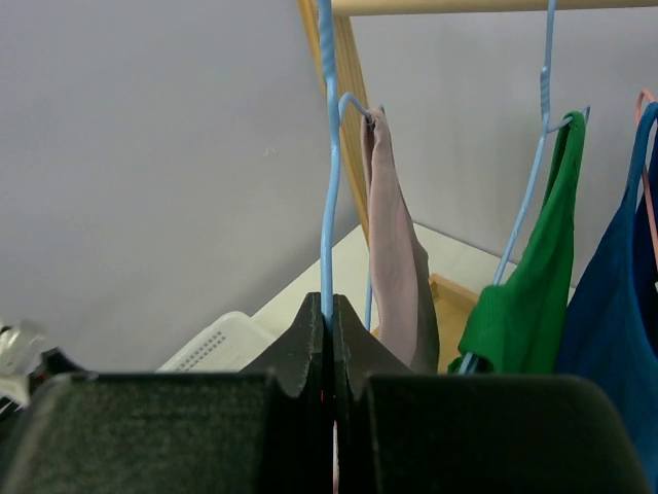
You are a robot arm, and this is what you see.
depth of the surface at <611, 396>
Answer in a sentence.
Its depth is about 0.356 meters.
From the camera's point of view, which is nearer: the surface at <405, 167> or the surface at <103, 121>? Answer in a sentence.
It's the surface at <103, 121>.
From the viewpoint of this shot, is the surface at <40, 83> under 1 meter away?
yes
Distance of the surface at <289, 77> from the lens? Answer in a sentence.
I'd say 0.769 meters.
